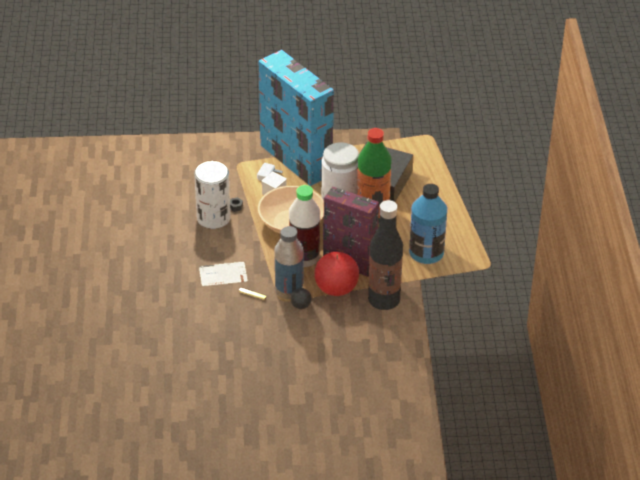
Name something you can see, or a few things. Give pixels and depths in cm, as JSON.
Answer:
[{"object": "can", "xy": [212, 195], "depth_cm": 326.6}]

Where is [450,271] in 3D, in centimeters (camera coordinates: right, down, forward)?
(24.8, 6.0, 324.7)

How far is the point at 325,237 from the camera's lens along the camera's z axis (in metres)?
3.220

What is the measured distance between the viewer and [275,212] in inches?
132.06

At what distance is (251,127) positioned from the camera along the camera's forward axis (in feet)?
14.870

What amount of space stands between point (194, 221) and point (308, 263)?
0.257 metres

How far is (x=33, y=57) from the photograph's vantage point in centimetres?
475.1

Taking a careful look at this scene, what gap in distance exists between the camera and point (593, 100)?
3.218 metres

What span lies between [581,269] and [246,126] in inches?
56.79

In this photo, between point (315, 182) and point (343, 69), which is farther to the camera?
point (343, 69)

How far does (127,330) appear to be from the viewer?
3126 mm

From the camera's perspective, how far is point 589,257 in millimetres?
3247

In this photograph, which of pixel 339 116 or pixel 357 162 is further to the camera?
pixel 339 116

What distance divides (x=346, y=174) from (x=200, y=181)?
0.921 ft

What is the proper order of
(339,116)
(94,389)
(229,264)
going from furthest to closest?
(339,116), (229,264), (94,389)

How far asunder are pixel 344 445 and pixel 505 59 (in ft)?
6.815

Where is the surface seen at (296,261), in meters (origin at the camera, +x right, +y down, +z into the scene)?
(-0.043, 0.039, 3.128)

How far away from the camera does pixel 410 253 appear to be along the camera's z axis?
3273 millimetres
